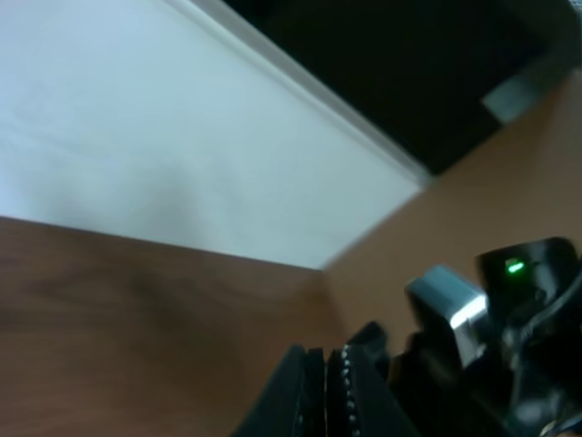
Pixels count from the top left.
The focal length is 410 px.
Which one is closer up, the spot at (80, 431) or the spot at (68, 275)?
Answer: The spot at (80, 431).
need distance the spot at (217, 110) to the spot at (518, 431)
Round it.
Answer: 19 inches.
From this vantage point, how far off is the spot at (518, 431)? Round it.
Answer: 8 inches.
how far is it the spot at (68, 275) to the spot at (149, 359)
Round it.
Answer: 6 inches.
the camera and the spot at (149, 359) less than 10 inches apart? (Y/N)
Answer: N.
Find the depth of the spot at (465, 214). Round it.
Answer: 36 inches.
